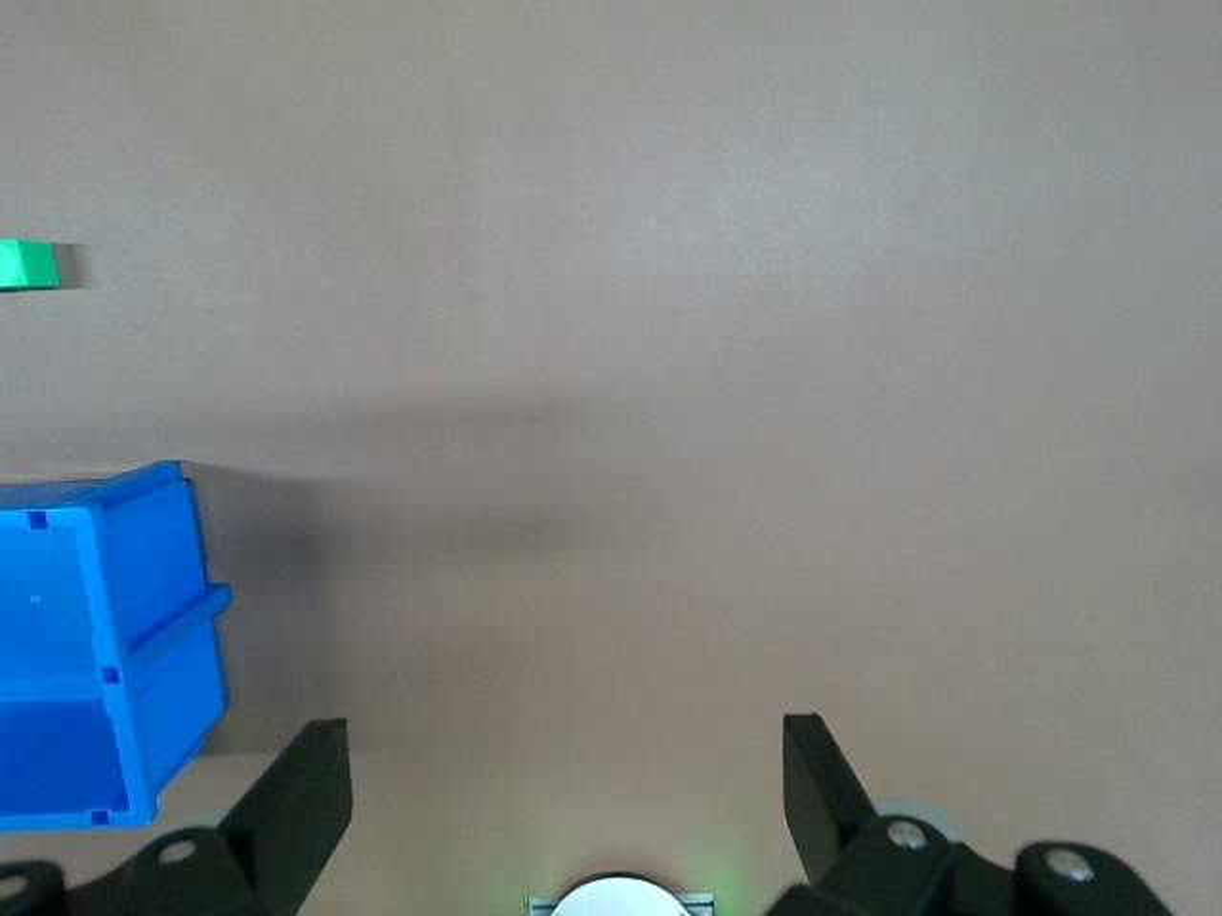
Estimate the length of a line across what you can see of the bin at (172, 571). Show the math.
True size ≈ 26.2 cm
Opposite edges: (115, 478), (115, 827)
Size in the image = 827 − 478 = 349 px
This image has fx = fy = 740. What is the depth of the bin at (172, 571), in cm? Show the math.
Depth = focal length × true size / size in the image = 740 × 26.2 / 349 = 55.6 cm
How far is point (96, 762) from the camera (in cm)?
59.6
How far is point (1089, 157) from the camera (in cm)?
56.3
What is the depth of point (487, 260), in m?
0.59
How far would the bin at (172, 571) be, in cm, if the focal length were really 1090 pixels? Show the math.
Depth = focal length × true size / size in the image = 1090 × 26.2 / 349 = 81.8 cm
